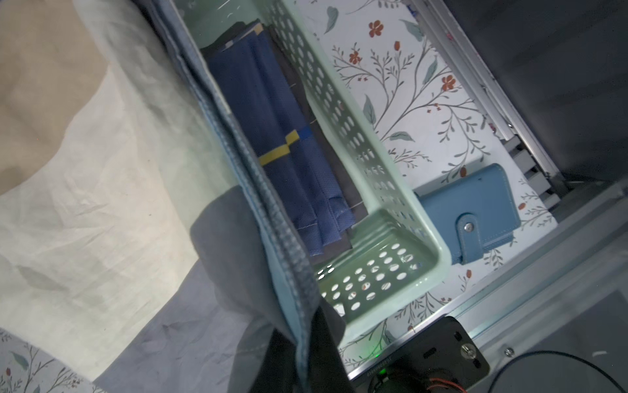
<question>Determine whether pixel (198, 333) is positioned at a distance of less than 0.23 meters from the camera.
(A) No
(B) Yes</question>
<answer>(B) Yes</answer>
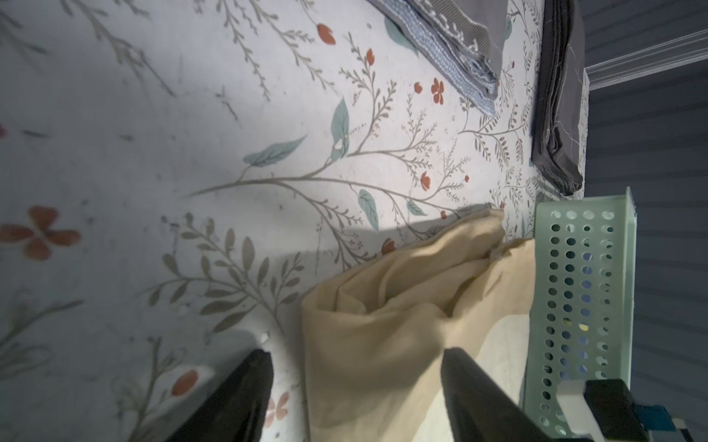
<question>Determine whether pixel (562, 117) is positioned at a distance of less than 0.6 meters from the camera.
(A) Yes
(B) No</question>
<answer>(A) Yes</answer>
